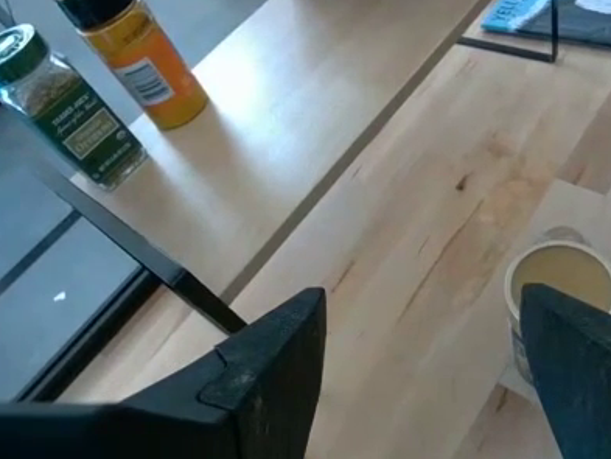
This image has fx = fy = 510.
Could you tell me how far apart the spot at 495,391 and the spot at 126,315 really are? A rough figure will do. 0.34m.
Using depth, how far is the spot at 331,140 from the spot at 106,226? A rough figure will do. 0.14m.
The spot at 126,315 is less than 0.84m from camera, true? Yes.
i need the depth for the spot at 574,27
A rough figure will do. 0.49m.
i need the depth for the spot at 495,391
A rough figure will do. 0.34m.
What depth would a depth sensor at the camera report for the spot at 345,101? A rough figure will do. 0.34m.
